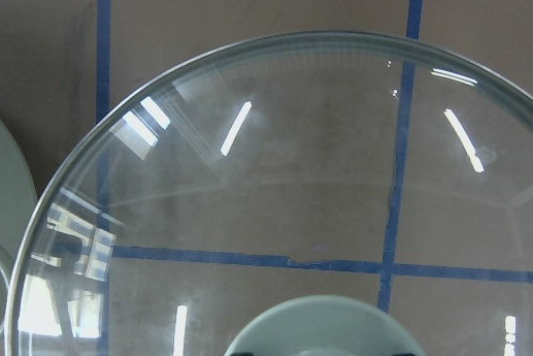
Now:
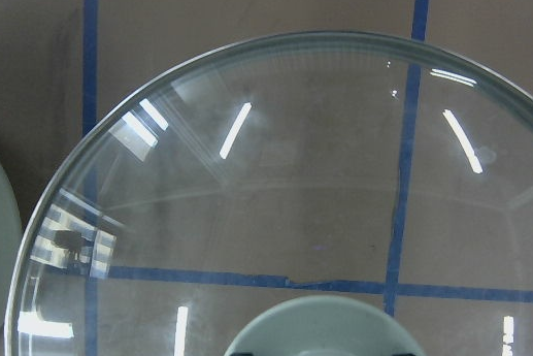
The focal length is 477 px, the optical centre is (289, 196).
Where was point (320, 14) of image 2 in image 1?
[320, 8]
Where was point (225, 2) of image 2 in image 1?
out of view
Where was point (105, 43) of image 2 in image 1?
[118, 34]
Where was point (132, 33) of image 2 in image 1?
[143, 25]
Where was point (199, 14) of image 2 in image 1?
[206, 8]
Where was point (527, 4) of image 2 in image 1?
out of view
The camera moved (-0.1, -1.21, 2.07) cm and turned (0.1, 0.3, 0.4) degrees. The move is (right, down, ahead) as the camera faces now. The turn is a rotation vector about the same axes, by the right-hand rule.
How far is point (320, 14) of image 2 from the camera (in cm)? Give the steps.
In image 1: (320, 8)
Lens distortion: small
Without the rotation = (320, 8) rotated by (-0.1, -0.3, -0.4) degrees = (316, 9)
Parallax in y = 9 - 14 = -5 px, too small to triangulate
Depth ≈ 34.3 cm
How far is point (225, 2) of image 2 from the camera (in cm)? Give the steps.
In image 1: out of view, so can't triangulate
Depth ≈ 33.9 cm
